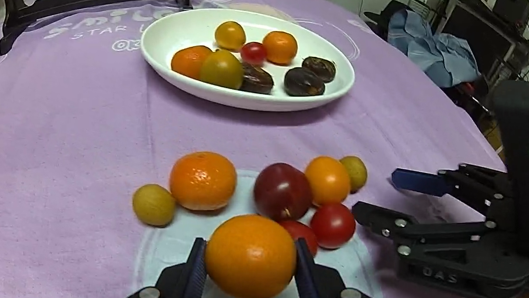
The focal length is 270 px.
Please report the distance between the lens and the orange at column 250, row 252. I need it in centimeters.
9.7 centimeters
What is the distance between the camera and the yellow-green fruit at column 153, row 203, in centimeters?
15.0 centimeters
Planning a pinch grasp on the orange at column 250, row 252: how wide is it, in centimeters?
3.6 centimeters
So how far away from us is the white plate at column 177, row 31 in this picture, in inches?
12.1 inches
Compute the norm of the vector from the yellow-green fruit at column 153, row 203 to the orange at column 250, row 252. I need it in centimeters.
7.9 centimeters
